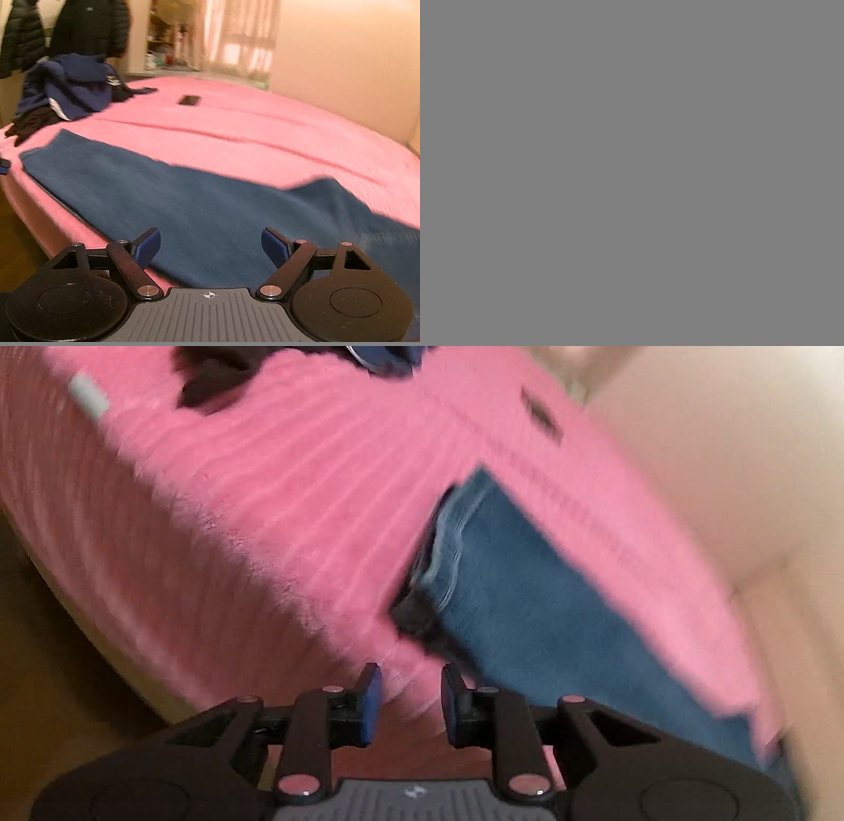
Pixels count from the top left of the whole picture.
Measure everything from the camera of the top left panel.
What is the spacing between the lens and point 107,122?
23.13 inches

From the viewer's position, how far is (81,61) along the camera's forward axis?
0.65 meters

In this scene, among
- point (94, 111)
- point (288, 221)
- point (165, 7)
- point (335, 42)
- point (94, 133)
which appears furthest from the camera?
point (165, 7)

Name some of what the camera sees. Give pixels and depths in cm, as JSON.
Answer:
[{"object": "pink ribbed bed cover", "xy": [266, 121], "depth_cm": 71.1}]

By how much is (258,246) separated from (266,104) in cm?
88.4

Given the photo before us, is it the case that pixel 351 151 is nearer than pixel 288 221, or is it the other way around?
pixel 288 221

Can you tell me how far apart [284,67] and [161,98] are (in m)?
0.96

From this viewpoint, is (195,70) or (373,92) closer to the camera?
(373,92)

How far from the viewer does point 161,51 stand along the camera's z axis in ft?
7.33

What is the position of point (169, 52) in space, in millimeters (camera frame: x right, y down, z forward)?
(-515, -1497, 2291)

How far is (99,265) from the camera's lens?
0.08 meters

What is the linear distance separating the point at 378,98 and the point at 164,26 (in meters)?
2.38

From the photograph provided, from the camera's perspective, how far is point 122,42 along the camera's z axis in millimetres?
1190

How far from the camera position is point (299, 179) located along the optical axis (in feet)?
1.30

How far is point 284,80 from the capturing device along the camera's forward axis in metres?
1.35

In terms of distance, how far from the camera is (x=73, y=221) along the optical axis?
0.780 ft

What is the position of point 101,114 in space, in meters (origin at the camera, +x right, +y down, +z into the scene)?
(-0.390, -0.206, 0.654)

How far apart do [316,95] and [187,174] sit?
134.4cm
